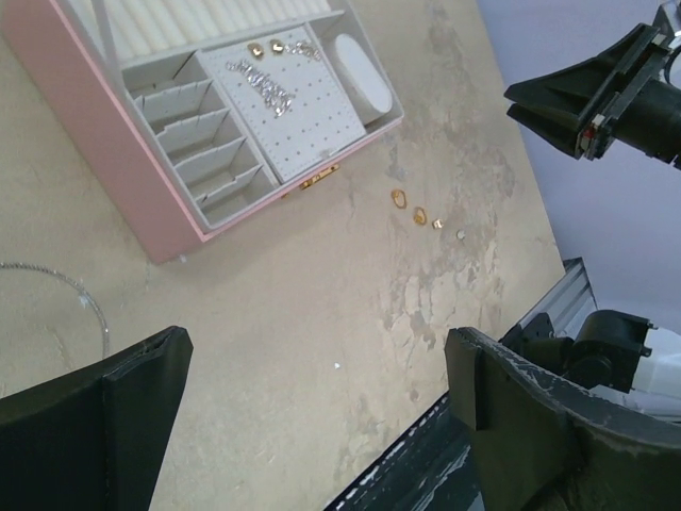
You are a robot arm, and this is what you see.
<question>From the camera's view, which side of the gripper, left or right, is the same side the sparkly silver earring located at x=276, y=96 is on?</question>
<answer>left</answer>
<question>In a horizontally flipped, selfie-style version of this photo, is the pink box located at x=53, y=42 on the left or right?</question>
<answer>right</answer>
